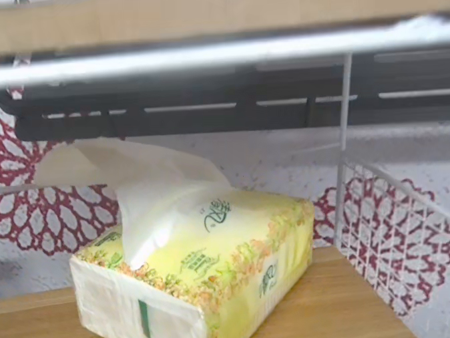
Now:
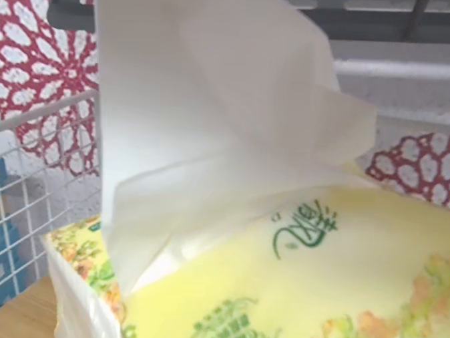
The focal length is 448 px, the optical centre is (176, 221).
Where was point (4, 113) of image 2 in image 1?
out of view
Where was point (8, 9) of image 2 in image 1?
out of view
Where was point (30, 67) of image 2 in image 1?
out of view
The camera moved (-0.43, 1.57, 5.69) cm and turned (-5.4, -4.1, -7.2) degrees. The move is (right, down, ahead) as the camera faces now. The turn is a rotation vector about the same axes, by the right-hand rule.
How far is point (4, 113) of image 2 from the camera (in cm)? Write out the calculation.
Same point in image 1: out of view, so can't triangulate
Depth ≈ 48.9 cm
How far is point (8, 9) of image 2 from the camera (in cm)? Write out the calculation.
Same point in image 1: out of view, so can't triangulate
Depth ≈ 43.6 cm
